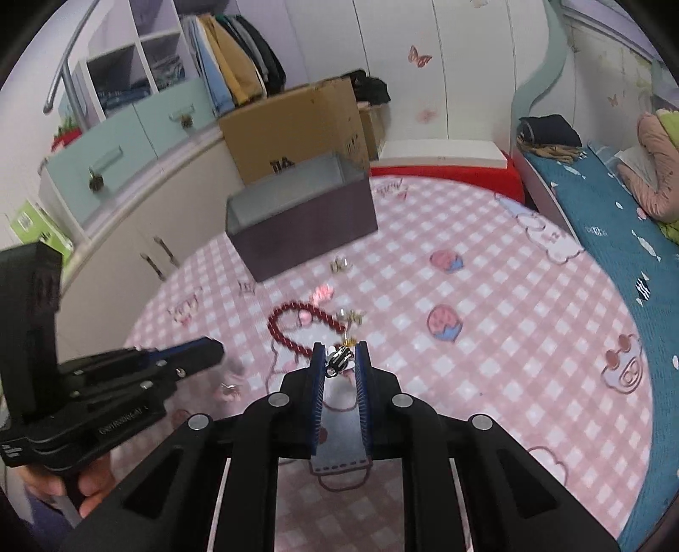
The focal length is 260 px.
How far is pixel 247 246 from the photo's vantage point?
0.233m

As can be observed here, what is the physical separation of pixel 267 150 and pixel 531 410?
3.279 feet

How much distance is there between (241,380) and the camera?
7.66 inches

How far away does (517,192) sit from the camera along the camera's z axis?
1.010m

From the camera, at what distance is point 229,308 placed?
0.254 m

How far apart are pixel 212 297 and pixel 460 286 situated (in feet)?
0.840

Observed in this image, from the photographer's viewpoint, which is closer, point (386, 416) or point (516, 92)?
point (386, 416)

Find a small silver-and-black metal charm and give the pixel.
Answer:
[338, 360]

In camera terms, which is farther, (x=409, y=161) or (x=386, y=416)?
(x=409, y=161)

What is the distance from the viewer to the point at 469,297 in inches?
7.77

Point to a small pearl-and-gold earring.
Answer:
(340, 266)

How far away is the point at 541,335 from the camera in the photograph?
0.156 meters

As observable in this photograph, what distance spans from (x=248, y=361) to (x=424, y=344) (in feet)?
0.470

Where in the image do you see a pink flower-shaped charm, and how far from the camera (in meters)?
[323,292], 0.232 meters

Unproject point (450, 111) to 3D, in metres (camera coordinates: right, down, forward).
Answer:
(0.603, -0.949, 1.117)

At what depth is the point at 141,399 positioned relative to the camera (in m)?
0.088

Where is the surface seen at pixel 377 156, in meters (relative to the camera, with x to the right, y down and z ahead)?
(0.177, -0.626, 1.171)

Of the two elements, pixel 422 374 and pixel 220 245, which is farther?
pixel 220 245

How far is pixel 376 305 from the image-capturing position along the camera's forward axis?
21.5 cm

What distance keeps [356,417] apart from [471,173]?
121.7 centimetres
